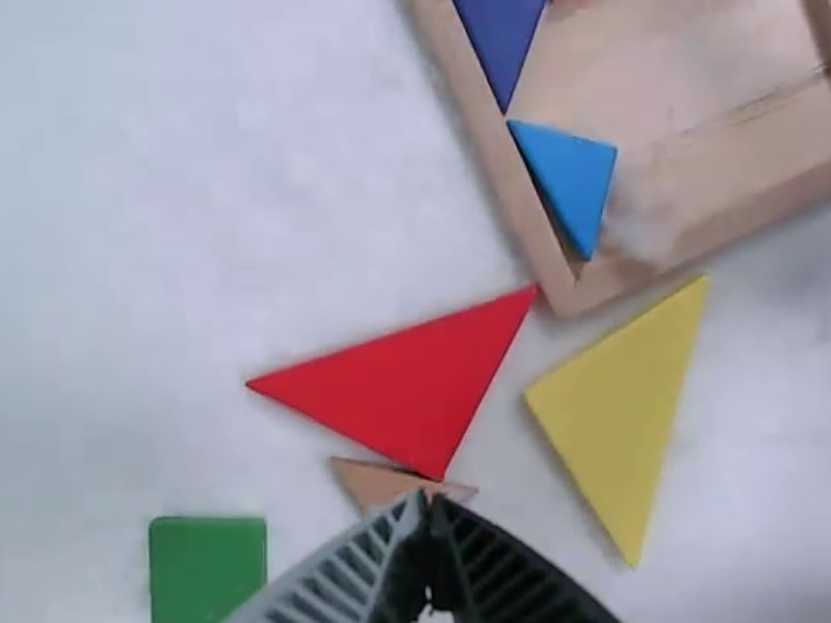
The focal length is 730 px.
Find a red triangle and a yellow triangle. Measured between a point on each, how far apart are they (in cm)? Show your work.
Red triangle: pixel (406, 385), depth ≈ 23.1 cm
Yellow triangle: pixel (622, 409), depth ≈ 23.3 cm
Gap in the image plane ≈ 7.0 cm
Depth gap = 23.3 − 23.1 = 0.2 cm
Straight-line distance = √(gap in the image plane² + depth gap²) = √(7.0² + 0.2²) = 7.0 cm
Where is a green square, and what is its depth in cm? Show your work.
Pixel: (210, 567)
Opposite edges: (148, 572), (268, 572)
Size in the image = 268 − 148 = 120 px
Physical size ≈ 3.8 cm
Distance = focal length × physical size ÷ size in the image = 730 × 3.8 ÷ 120 = 23.1 cm
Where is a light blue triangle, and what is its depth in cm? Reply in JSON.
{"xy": [567, 179], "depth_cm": 22.1}
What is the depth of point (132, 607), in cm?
24.5
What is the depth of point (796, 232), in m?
0.236
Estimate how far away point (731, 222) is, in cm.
22.7
